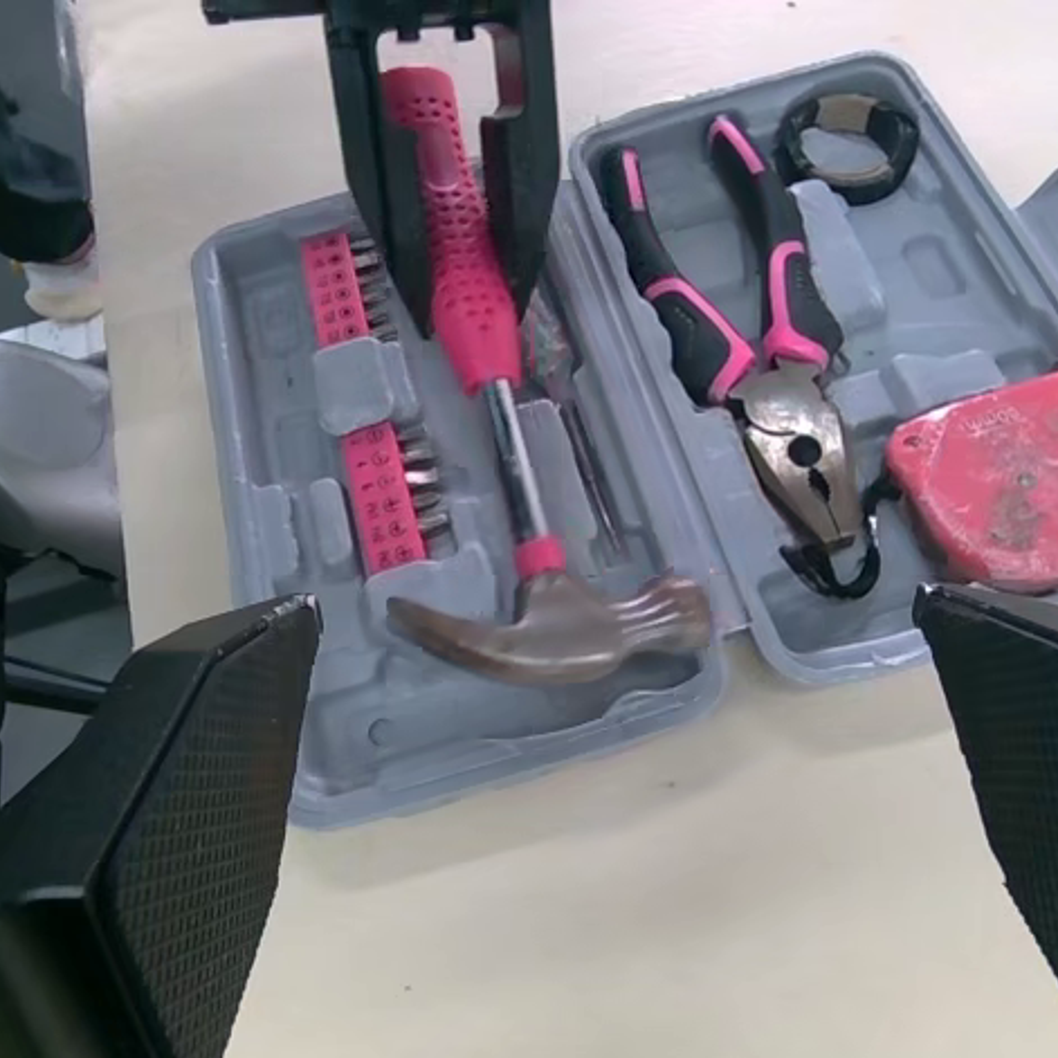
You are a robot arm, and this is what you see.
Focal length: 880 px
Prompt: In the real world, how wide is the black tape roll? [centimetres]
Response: 4.2 centimeters.

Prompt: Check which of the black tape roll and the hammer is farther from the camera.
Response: The black tape roll.

